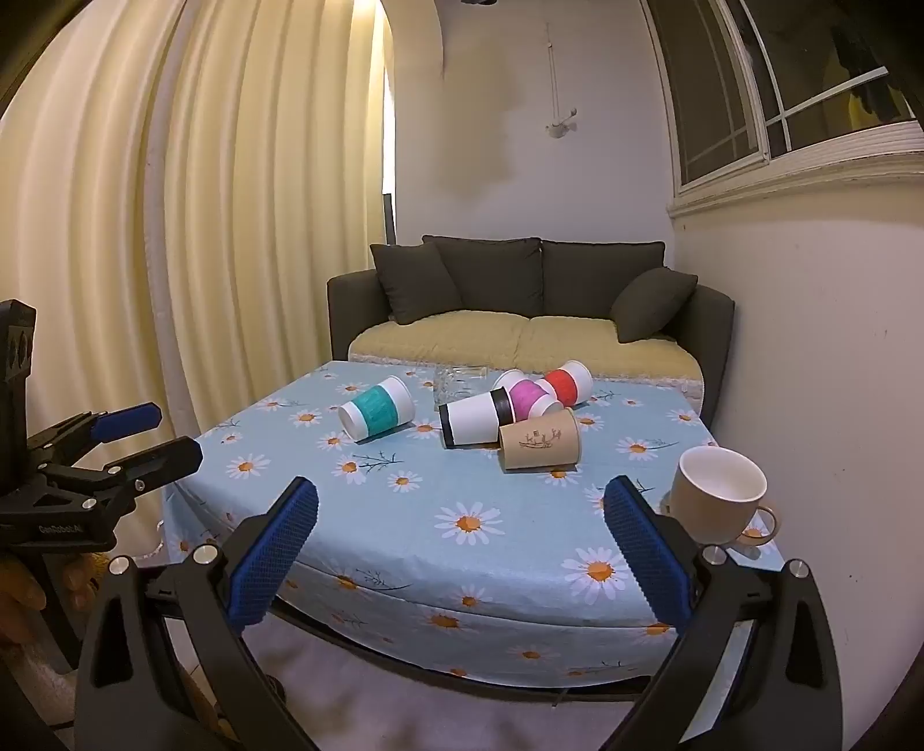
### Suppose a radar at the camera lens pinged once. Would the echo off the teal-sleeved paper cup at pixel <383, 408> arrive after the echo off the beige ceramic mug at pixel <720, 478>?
yes

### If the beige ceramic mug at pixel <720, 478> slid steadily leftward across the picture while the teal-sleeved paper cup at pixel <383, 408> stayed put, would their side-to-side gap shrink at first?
yes

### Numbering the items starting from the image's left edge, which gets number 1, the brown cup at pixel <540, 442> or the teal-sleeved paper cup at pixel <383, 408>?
the teal-sleeved paper cup

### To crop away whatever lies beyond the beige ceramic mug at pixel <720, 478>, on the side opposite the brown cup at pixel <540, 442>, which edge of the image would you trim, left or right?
right

